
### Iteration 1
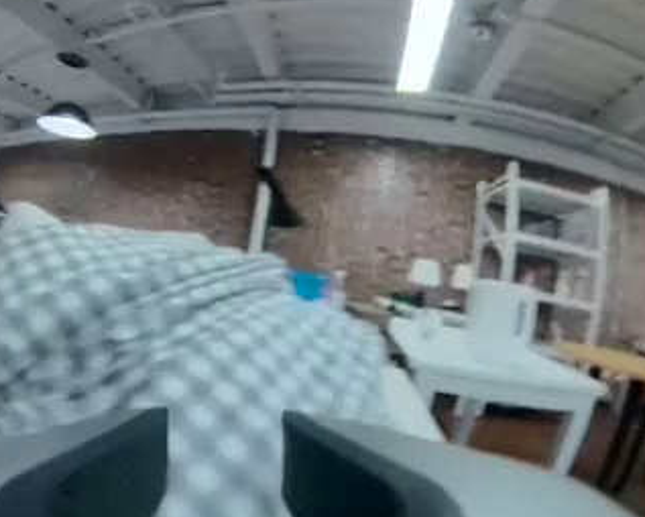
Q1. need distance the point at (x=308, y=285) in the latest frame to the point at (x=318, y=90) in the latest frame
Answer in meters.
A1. Roughly 2.34 m


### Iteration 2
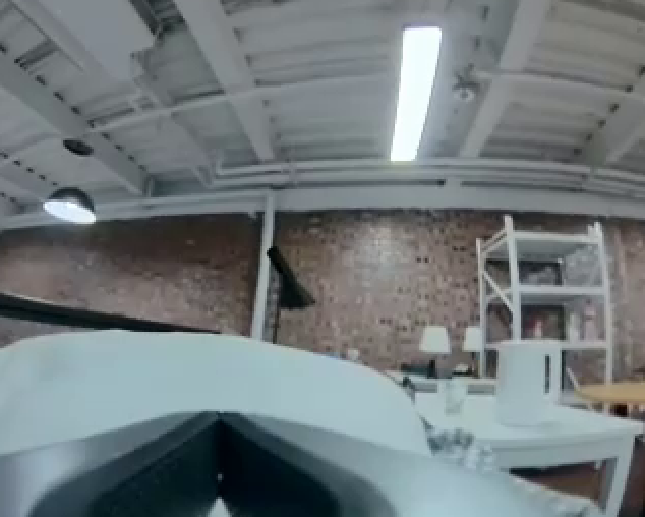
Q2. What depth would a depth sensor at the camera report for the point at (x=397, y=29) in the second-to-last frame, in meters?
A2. Roughly 2.31 m

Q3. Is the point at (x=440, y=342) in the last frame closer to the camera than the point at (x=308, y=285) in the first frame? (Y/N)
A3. N

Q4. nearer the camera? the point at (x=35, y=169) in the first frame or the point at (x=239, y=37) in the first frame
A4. The point at (x=239, y=37) in the first frame

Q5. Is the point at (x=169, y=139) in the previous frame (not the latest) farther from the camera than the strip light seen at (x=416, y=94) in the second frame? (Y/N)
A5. Y

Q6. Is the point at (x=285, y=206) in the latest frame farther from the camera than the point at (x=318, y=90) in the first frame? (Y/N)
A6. Y

